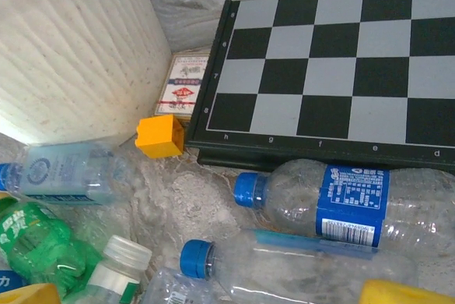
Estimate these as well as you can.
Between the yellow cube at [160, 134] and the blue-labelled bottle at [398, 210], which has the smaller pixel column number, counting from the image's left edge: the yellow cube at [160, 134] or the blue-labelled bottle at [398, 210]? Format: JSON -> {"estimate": "the yellow cube"}
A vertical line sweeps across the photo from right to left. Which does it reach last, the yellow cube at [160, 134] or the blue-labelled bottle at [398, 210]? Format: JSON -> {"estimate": "the yellow cube"}
